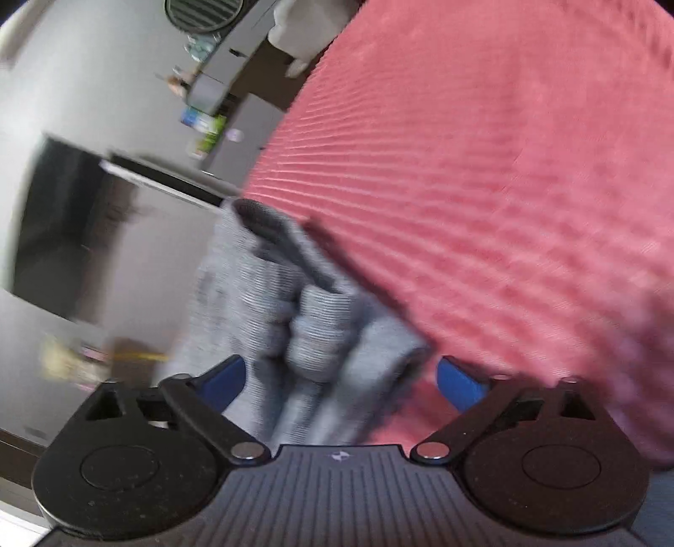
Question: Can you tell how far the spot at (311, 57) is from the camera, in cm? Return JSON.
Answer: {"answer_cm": 104.1}

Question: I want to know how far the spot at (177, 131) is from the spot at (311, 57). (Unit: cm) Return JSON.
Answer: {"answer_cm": 79.4}

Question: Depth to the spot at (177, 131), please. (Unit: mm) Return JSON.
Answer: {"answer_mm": 1322}

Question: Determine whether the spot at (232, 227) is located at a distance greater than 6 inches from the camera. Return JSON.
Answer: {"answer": true}

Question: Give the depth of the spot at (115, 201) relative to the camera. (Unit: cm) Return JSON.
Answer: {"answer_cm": 137.5}

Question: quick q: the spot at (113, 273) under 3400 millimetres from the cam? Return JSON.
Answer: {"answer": true}

